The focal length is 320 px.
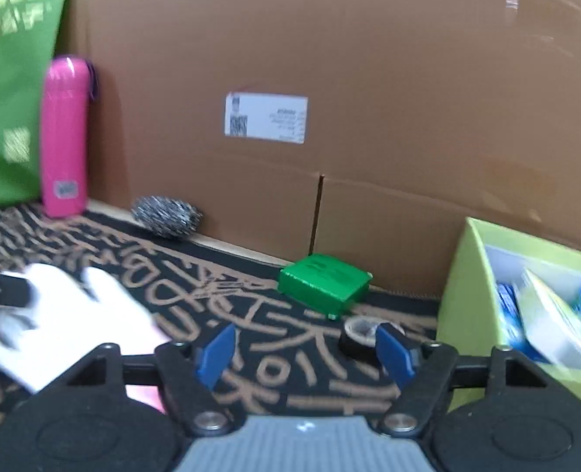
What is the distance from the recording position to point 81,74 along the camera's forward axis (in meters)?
0.290

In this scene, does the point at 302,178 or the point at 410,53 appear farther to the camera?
the point at 302,178

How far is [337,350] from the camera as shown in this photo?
22.4 cm

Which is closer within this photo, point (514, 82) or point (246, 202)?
point (514, 82)

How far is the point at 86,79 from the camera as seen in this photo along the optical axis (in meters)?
0.302

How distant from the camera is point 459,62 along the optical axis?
0.627 ft

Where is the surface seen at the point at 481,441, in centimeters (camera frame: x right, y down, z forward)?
(3.5, 3.7, 4.3)

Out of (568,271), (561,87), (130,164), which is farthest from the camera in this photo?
(130,164)

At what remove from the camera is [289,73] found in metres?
0.240

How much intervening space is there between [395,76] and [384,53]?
0.064ft

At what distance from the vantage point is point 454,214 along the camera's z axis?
0.778 feet

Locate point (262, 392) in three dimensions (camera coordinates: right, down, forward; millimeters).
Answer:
(-18, 96, 183)

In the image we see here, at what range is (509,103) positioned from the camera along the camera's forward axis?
0.188 metres

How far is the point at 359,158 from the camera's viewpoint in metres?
0.248

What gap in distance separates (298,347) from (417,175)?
159 millimetres

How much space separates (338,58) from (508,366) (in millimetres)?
232

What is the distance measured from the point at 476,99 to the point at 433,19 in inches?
2.73

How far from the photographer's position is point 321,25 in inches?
8.48

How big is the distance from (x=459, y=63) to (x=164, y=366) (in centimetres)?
25.4

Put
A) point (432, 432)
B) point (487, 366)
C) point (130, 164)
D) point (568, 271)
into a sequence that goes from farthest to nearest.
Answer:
point (130, 164)
point (568, 271)
point (487, 366)
point (432, 432)

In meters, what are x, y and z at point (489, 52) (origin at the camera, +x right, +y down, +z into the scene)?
(0.144, -0.139, 0.179)

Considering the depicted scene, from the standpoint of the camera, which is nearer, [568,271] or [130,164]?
[568,271]

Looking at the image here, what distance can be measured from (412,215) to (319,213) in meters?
0.080
